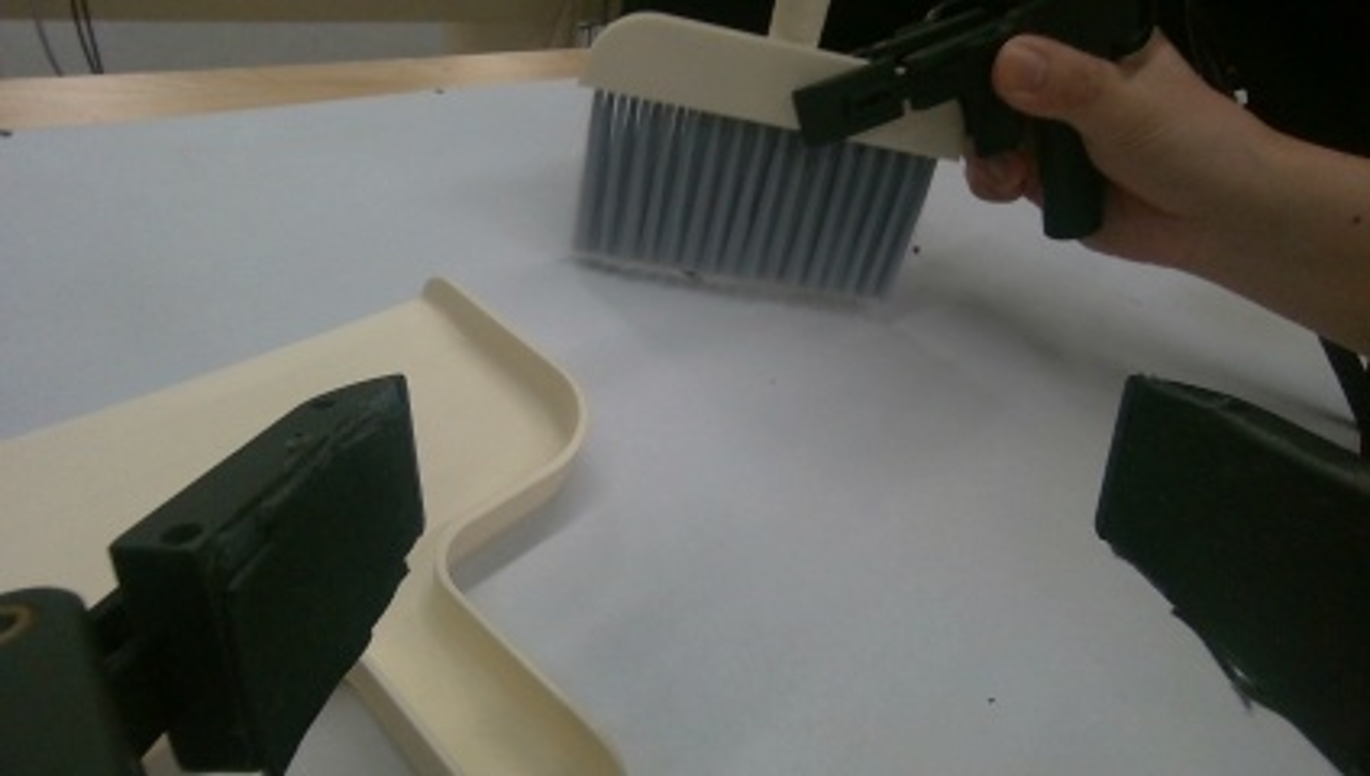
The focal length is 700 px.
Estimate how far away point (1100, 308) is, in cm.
40.8
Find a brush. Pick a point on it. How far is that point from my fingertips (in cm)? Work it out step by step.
Where the fingertips would meet: at (747, 400), depth: about 11.2 cm
Brush: at (725, 202), depth: about 29.7 cm
Forward = object depth - fingertip depth = 29.7 - 11.2 = 18.5 cm
Right of the fingertips: about 0.7 cm
Down from the fingertips: about -8.1 cm
Distance = sqrt(forward^2 + right^2 + down^2) = sqrt(18.5^2 + 0.7^2 + (-8.1)^2) = 20.2 cm
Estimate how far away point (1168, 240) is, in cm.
29.8
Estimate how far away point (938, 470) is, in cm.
26.5
